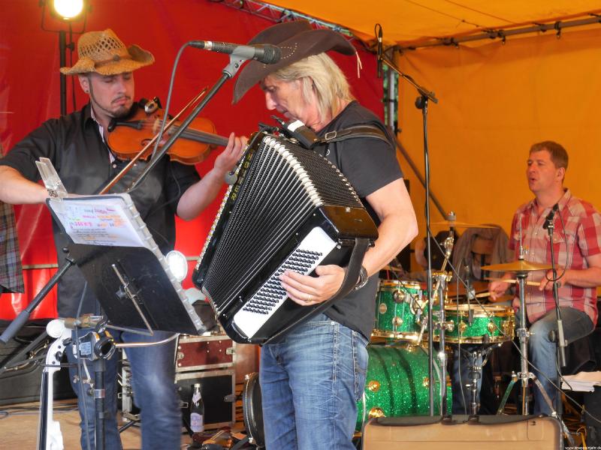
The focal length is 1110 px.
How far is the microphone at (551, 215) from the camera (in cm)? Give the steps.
Edges: (555, 204), (546, 229)
Real size parallel to the image plane ≈ 11.8 cm
Size in the image = √((555 − 546)² + (229 − 204)²) = 27 px
Distance = focal length × real size ÷ size in the image = 1110 × 11.8 ÷ 27 = 485.1 cm
